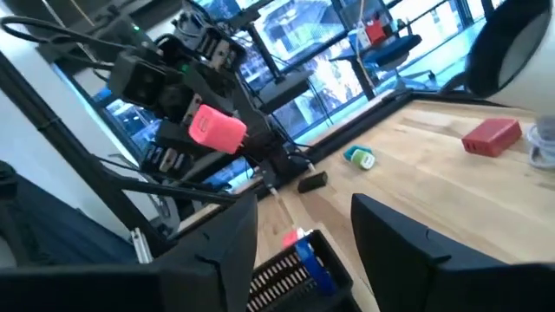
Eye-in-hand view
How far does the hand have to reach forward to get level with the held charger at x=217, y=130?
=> 0.149 m.
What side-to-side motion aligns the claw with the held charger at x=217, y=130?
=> Left: 0.070 m.
